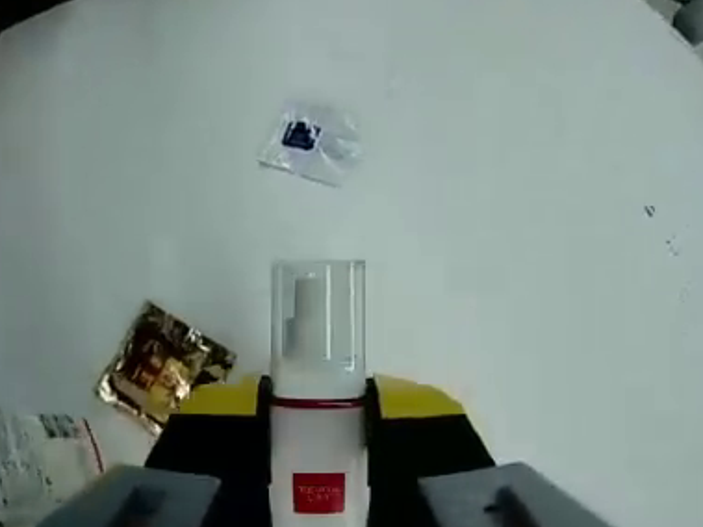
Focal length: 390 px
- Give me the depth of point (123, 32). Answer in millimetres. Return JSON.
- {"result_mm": 282}
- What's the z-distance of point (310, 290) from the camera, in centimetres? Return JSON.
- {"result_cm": 11}
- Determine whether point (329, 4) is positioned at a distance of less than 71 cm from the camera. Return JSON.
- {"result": true}
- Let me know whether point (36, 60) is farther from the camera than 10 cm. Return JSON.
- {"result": true}
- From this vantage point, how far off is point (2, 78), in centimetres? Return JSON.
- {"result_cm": 25}
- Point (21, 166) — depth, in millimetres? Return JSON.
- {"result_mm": 216}
